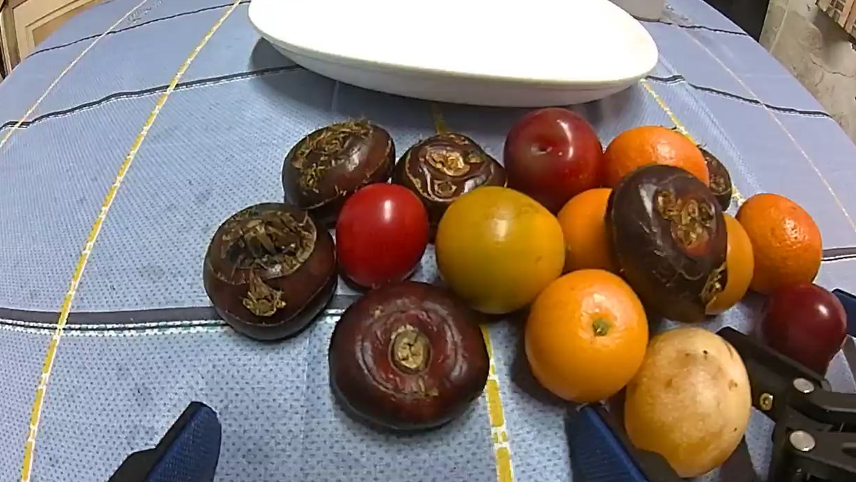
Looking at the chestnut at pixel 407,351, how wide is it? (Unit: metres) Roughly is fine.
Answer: 0.04 m
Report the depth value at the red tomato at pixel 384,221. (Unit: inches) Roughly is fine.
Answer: 5 in
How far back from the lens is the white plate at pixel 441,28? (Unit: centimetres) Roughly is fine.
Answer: 25 cm
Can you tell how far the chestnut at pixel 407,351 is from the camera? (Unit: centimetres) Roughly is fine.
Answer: 10 cm
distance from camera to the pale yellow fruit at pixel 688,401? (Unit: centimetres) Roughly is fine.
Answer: 9 cm
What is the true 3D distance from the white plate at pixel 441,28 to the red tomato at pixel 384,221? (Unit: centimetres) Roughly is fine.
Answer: 20 cm
